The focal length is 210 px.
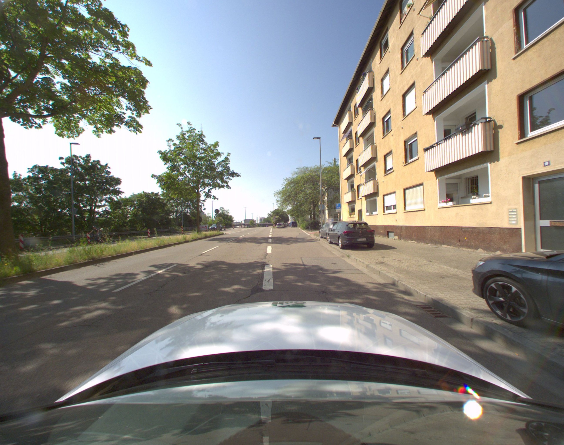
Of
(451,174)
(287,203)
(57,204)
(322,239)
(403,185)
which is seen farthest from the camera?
(287,203)

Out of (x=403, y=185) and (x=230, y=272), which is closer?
(x=230, y=272)

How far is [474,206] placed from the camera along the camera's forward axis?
8.04 meters

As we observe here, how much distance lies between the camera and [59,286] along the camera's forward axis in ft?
17.7

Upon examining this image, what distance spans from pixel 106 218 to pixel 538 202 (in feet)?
130

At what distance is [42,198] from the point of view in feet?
68.5

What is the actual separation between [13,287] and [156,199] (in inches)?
1413

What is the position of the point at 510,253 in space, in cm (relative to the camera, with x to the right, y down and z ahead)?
(330, 46, 309)

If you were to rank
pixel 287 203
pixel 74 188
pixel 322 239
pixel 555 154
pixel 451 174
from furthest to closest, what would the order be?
pixel 287 203 > pixel 74 188 > pixel 322 239 > pixel 451 174 > pixel 555 154

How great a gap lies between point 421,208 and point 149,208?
131 ft

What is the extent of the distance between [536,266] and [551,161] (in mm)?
5470

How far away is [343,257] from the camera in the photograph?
9146 millimetres

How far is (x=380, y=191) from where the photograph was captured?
53.5ft

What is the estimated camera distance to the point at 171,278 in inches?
235

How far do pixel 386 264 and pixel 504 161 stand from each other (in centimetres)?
506

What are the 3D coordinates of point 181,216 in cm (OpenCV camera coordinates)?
(-2848, -129, 5760)

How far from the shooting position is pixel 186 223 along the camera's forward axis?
188 feet

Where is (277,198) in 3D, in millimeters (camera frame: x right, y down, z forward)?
(-1733, -4561, 43524)

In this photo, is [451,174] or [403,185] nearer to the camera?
[451,174]

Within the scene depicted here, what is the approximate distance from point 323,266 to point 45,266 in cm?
878

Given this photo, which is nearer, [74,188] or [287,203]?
[74,188]

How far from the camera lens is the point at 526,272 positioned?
2.72 meters

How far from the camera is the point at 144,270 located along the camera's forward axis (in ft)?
23.1
